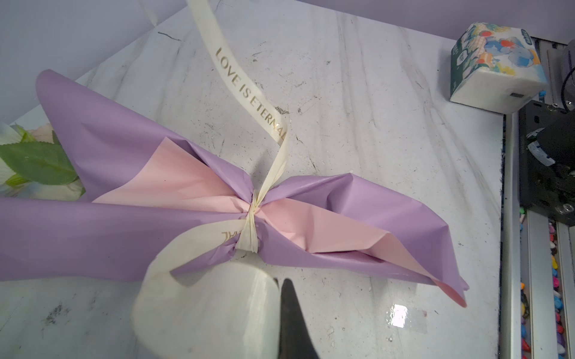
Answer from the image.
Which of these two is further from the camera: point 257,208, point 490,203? Point 490,203
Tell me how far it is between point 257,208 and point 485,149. 0.344 m
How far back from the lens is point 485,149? 0.297 m
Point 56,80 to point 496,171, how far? 0.516 m
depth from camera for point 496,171 0.279 m
